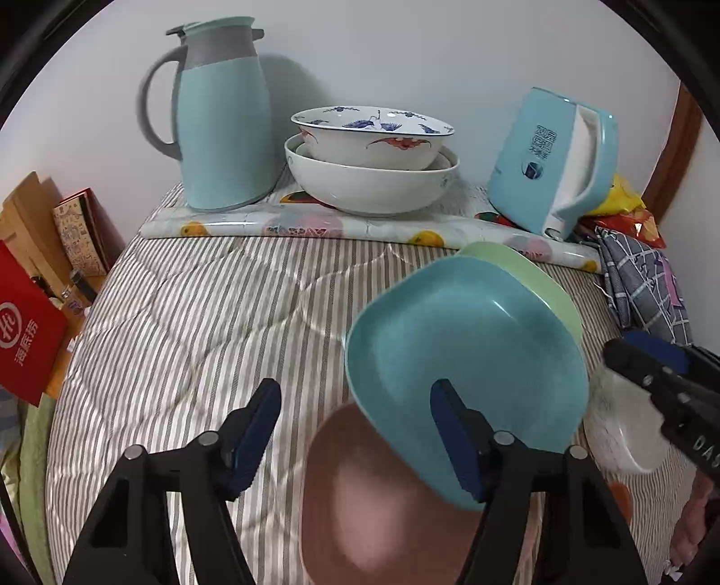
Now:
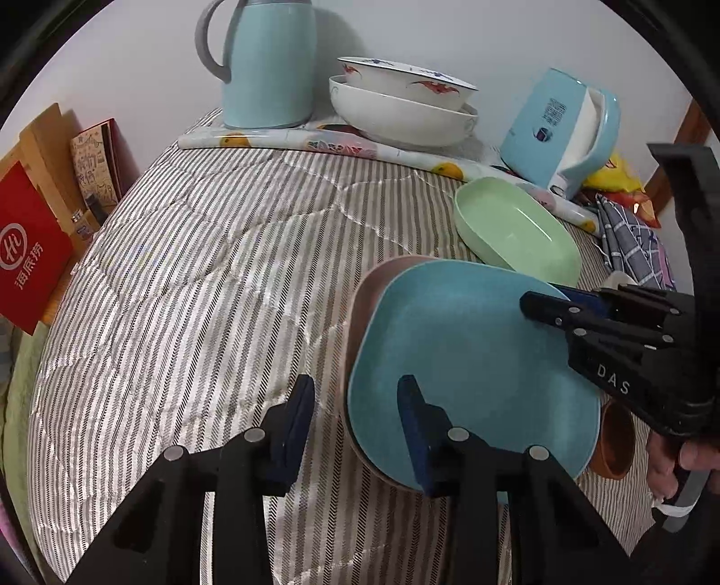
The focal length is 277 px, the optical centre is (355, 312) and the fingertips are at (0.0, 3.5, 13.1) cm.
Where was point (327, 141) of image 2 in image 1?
[288, 224]
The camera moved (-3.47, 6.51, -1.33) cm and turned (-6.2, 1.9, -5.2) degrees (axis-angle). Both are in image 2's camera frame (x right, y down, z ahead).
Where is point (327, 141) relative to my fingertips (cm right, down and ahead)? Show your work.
In image 1: (288, 224)
Lens distortion: significant, but it mostly cancels in the depth
Without the rotation = (288, 224) rotated by (6.2, -1.9, 5.2) degrees = (285, 182)
Disparity in x = 285 − 327 = -42 px
Pixels from centre = 285 − 355 = -70 px
Depth = (focal length × move right − pixels from centre × move ahead) / disparity = (277 × (-3.47) − (-70) × (-1.33)) / (-42) = (-961.19 − 93.1) / (-42) = -1054.29 / (-42) = 25.1 cm
Right of the camera ≈ -2.9 cm
Down from the camera ≈ -18.1 cm
From the fingertips = (right, down, depth) − fingertips = (-2.9, -18.1, 25.1) − (0.0, 3.5, 13.1) = (-2.9, -21.6, 12.0) cm
Would the fingertips close on that exact spot? no
